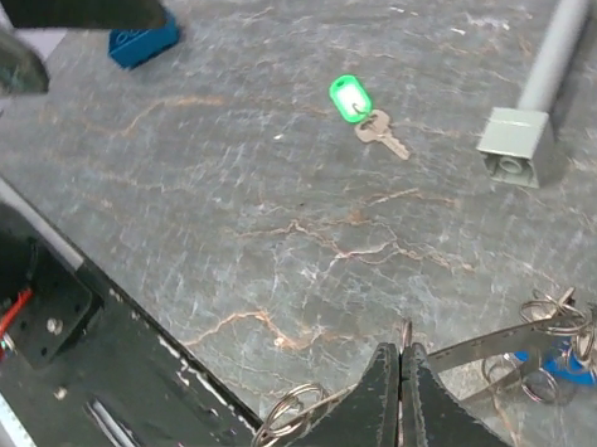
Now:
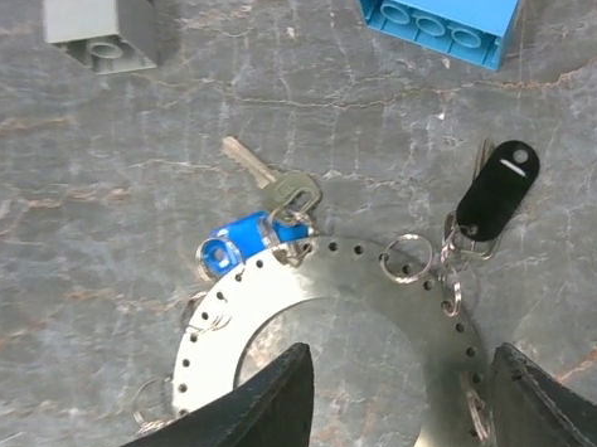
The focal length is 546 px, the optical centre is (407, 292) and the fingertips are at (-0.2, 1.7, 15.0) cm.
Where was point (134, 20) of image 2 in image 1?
[541, 152]
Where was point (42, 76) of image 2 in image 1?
[451, 167]
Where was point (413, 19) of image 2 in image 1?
out of view
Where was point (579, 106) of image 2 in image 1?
out of view
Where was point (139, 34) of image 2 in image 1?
[539, 162]
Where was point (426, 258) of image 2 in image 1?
out of view
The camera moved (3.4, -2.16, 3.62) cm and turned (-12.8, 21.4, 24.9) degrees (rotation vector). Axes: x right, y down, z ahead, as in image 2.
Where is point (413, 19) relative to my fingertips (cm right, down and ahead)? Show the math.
In image 1: out of view, so can't triangulate
Depth ~ 23.4 cm
Right of the camera = (x - centre x) * depth / focal length = (413 - 407) * 23.4 / 546 = 0.3 cm
Down from the camera = (y - centre y) * depth / focal length = (19 - 292) * 23.4 / 546 = -11.7 cm
From the fingertips = (right, down, depth) - fingertips = (0.3, -11.7, 23.4) - (-0.2, 1.7, 15.0) = (0.5, -13.4, 8.4) cm
Between the fingers? no
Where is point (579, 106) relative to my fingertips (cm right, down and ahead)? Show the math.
In image 1: out of view, so can't triangulate
Depth ~ 23.6 cm
Right of the camera = (x - centre x) * depth / focal length = (579 - 407) * 23.6 / 546 = 7.4 cm
Down from the camera = (y - centre y) * depth / focal length = (106 - 292) * 23.6 / 546 = -8.0 cm
From the fingertips = (right, down, depth) - fingertips = (7.4, -8.0, 23.6) - (-0.2, 1.7, 15.0) = (7.6, -9.7, 8.6) cm
Between the fingers? no
